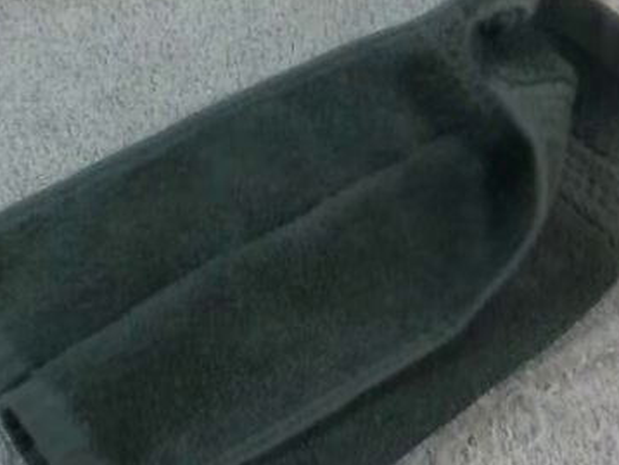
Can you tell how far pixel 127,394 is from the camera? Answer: The camera is 31.3 centimeters from pixel 127,394.
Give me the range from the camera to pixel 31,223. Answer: I'd estimate 32.5 centimeters.
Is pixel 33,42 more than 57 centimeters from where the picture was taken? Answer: no
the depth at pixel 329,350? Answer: It's roughly 34.1 centimeters from the lens.
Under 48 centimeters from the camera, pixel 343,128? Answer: yes
